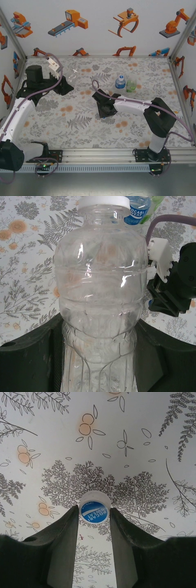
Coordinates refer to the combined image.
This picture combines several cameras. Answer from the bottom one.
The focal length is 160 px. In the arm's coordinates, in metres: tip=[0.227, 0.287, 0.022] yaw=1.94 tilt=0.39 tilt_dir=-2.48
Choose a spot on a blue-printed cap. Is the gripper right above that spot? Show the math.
Blue-printed cap: pixel (94, 508)
Going straight down, the gripper lands at: (94, 510)
Gap right in the image ≈ 0.002 m
Gap up in the image ≈ 0.005 m
Image right, in the arm's axes = (cos(yaw), sin(yaw)) = (cos(1.94), sin(1.94)) = (-0.361, 0.933)
Image up, in the arm's axes = (-sin(yaw), cos(yaw)) = (-0.933, -0.361)
Move = gap right × image right + gap up × image up = 0.002 × (-0.361, 0.933) + 0.005 × (-0.933, -0.361) = (-0.005, 0.000) m
Target = tip + move = (0.227, 0.287) + (-0.005, 0.000) = (0.222, 0.287) m
Length of the move = √((-0.005)² + 0.000²) = 0.005 m
Lined up (within 0.02 m)? 0.005 < 0.02, so yes
